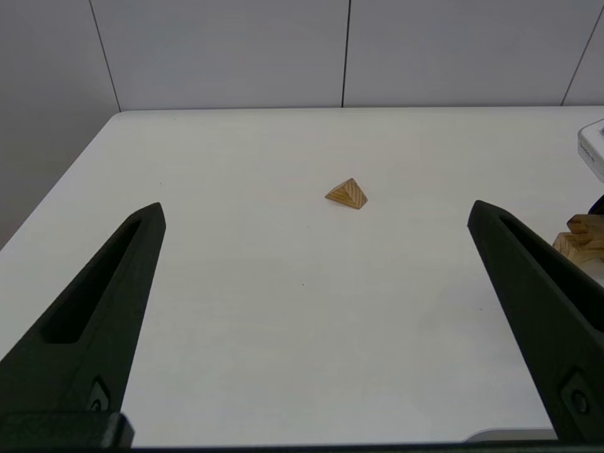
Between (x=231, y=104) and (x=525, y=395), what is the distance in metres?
0.609

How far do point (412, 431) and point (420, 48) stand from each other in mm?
589

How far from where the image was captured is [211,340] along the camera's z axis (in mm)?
337

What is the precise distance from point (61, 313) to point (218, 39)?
65.7 cm

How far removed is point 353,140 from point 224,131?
0.666 ft

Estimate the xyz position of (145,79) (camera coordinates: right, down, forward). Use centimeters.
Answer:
(-26.6, -25.0, 68.4)

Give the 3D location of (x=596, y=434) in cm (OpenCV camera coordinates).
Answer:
(5.2, 3.7, 7.2)

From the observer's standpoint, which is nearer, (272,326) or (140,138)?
(272,326)

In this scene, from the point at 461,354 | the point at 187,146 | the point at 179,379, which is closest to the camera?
the point at 179,379

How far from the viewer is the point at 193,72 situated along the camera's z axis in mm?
678

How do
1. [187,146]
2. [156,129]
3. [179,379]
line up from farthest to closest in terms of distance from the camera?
[156,129], [187,146], [179,379]

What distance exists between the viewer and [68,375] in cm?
6.4

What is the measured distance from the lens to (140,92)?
697 mm

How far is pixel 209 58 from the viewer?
66.4 cm

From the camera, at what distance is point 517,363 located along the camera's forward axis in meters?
0.324

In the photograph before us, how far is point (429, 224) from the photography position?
46.2cm

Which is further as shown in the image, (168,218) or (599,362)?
(168,218)

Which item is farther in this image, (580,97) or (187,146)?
(580,97)

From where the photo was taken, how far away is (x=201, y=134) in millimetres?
633

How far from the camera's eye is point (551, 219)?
473mm

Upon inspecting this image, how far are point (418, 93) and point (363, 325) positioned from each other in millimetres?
503

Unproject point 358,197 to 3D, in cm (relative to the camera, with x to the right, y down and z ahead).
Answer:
(6.7, -3.5, 49.2)
